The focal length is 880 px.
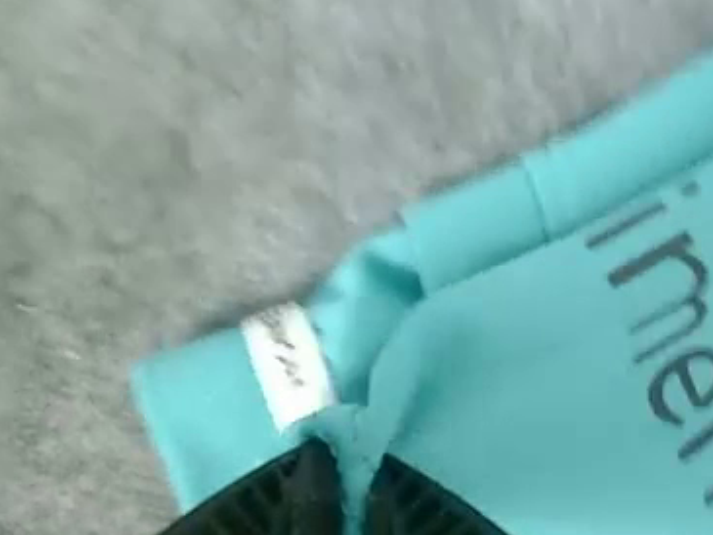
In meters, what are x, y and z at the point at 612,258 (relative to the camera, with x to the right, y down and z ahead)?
(0.040, -0.001, 0.137)

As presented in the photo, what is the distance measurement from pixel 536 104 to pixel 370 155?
28 millimetres

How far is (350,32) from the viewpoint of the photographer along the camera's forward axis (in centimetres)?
14.1

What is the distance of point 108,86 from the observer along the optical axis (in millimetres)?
145

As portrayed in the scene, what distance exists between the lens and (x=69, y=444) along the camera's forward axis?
16.2 centimetres

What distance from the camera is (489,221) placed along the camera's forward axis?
0.140m

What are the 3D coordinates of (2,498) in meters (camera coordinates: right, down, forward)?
(-0.065, 0.043, 0.165)

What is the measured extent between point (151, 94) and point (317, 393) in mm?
55

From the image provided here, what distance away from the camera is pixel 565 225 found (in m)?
0.139

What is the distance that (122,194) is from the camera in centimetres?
15.0

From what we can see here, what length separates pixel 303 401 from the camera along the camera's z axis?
5.72 inches

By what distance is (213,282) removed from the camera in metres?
0.153

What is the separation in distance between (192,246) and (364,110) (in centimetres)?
3.7

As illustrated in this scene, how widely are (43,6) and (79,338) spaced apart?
5.4 centimetres

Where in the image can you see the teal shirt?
(643,506)
